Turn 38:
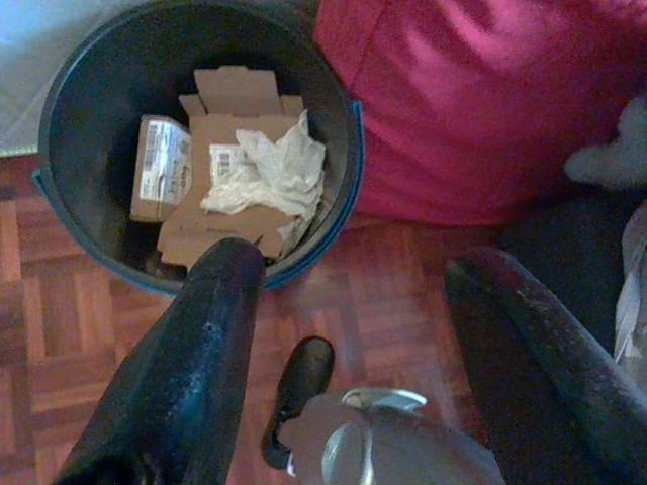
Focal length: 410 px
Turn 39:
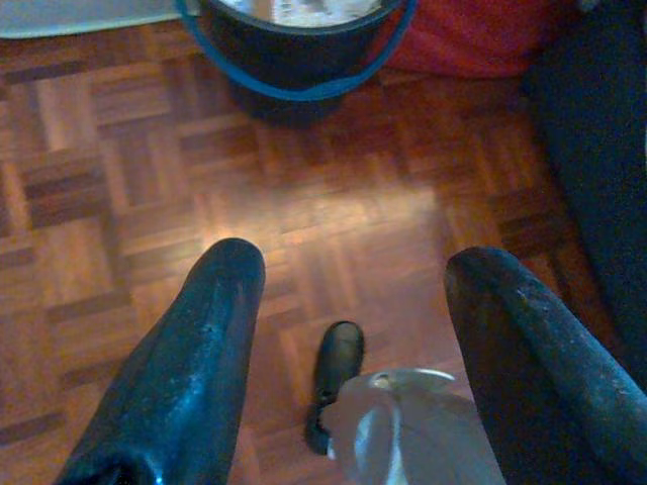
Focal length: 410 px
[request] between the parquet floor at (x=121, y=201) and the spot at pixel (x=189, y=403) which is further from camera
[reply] The parquet floor at (x=121, y=201) sits farther back.
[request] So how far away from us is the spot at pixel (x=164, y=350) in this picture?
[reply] 6.1 cm or so.
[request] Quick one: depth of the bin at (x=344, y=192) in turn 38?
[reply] Somewhere near 39.2 cm.
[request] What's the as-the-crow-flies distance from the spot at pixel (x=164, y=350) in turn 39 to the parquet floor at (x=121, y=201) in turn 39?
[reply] Best guess: 66.7 cm.
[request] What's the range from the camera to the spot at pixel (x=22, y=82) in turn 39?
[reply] It's 65.9 cm away.
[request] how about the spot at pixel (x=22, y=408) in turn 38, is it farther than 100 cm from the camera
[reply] no
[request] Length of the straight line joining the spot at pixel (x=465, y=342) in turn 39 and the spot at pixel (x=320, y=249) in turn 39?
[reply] Just about 58.2 cm.
